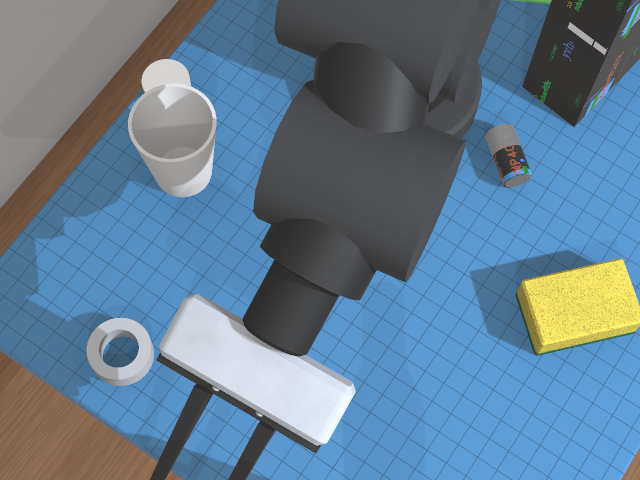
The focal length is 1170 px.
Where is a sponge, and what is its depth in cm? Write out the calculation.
Location: (578, 306)
Endpoints: (570, 269), (587, 343)
Apparent span = sqrt((587 - 570)^2 + (343 - 269)^2) = 76 px
Physical span ≈ 6.2 cm
Distance = focal length * physical span / apparent span = 1170 * 6.2 / 76 = 95.4 cm
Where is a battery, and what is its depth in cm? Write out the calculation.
Location: (508, 155)
Endpoints: (497, 126), (519, 185)
Apparent span = sqrt((519 - 497)^2 + (185 - 126)^2) = 63 px
Physical span ≈ 5.5 cm
Distance = focal length * physical span / apparent span = 1170 * 5.5 / 63 = 102.1 cm
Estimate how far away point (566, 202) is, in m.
1.018
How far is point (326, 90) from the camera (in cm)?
75.2
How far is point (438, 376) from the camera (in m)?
0.959
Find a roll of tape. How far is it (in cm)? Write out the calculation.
Location: (111, 333)
Endpoints: (105, 321), (135, 381)
Apparent span = sqrt((135 - 105)^2 + (381 - 321)^2) = 67 px
Physical span ≈ 5.5 cm
Distance = focal length * physical span / apparent span = 1170 * 5.5 / 67 = 96.0 cm
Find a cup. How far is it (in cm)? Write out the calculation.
Location: (174, 135)
Endpoints: (132, 140), (214, 140)
Apparent span = 214 - 132 = 82 px
Physical span ≈ 6.7 cm
Distance = focal length * physical span / apparent span = 1170 * 6.7 / 82 = 95.6 cm
